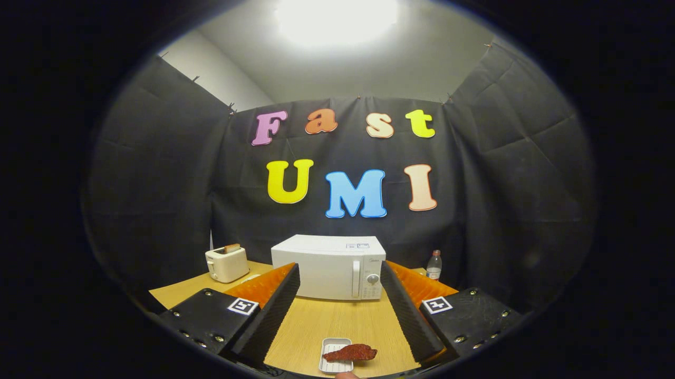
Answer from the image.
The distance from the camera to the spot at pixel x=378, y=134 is 1001 millimeters.
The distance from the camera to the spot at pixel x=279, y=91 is 2186 millimeters.
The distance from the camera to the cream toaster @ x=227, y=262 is 575 millimeters.
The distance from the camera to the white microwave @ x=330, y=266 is 520 millimeters.
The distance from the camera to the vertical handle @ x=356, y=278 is 499 millimeters.
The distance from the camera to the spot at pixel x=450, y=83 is 1605 millimeters.
